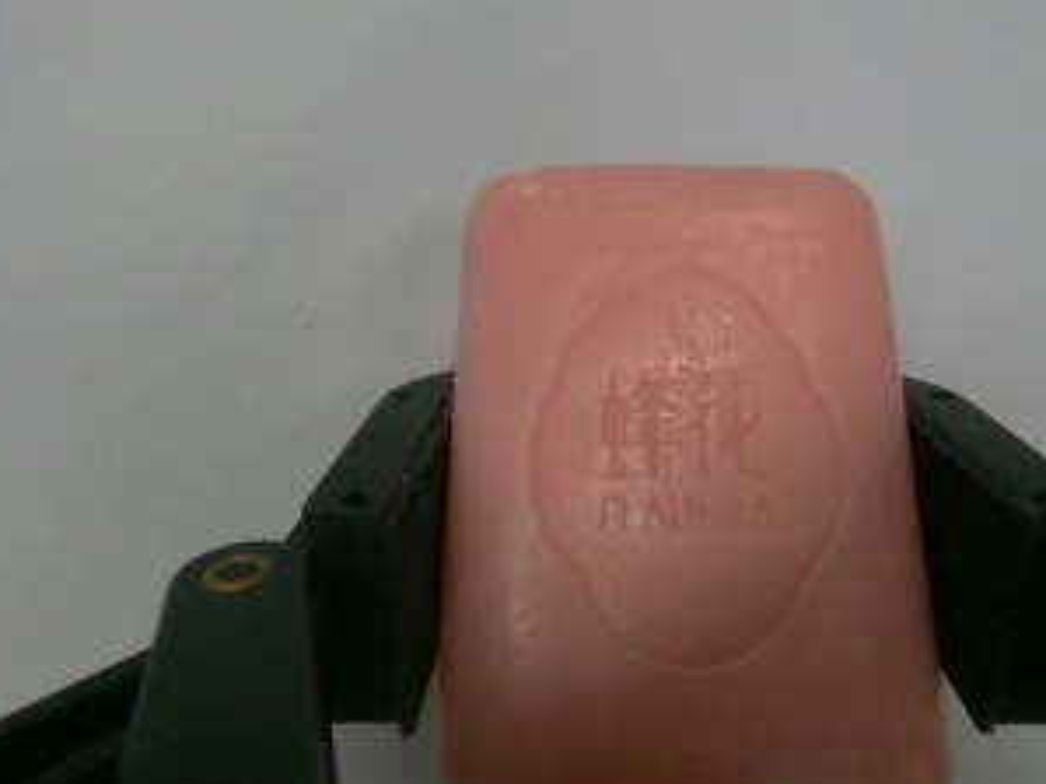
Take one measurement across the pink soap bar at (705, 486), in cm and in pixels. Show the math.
Physical size: about 4.6 cm
Endpoints: (453, 486), (911, 486)
Size in the image = 911 - 453 = 458 px
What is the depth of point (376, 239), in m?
0.121
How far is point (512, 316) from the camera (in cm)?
7.7
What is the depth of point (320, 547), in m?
0.066
